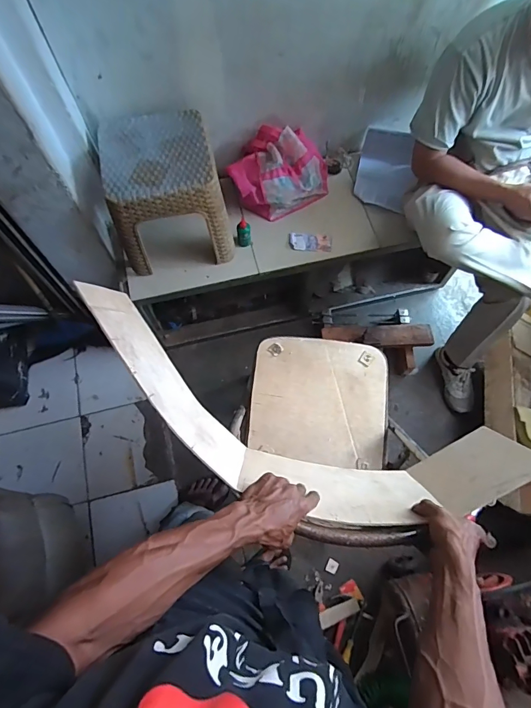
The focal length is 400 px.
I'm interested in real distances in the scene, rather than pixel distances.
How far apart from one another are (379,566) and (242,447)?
30.24 inches

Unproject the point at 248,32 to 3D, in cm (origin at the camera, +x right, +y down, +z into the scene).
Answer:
(-4.3, -82.8, 101.9)

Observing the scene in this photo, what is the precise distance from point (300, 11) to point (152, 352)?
3.211ft

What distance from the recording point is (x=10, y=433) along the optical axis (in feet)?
4.352

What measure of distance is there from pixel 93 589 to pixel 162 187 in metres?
0.857

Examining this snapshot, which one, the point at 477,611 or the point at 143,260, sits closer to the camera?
the point at 477,611

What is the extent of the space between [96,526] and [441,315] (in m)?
1.440

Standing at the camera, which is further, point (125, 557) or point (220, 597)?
point (220, 597)

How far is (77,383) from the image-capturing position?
1.409 metres

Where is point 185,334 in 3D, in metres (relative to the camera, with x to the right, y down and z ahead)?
(-0.304, -0.074, 1.503)

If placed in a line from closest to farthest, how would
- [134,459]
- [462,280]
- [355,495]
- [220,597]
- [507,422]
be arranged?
[220,597] < [355,495] < [507,422] < [134,459] < [462,280]

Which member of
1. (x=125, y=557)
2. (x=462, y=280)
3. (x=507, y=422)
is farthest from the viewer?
(x=462, y=280)

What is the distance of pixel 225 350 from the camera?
1.437m

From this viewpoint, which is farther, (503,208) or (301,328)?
(301,328)

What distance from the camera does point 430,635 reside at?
1.406ft

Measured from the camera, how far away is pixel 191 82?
1.046 m

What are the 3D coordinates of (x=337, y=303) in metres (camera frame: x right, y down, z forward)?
(0.280, -0.196, 1.534)

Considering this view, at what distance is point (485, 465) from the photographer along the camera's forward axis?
650 mm

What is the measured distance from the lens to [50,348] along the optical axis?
138.4 centimetres

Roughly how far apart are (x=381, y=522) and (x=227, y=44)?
116.9 centimetres

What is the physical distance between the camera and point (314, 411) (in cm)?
102.1

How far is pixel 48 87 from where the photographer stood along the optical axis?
86.9 centimetres

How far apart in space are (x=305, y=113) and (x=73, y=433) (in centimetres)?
127.3
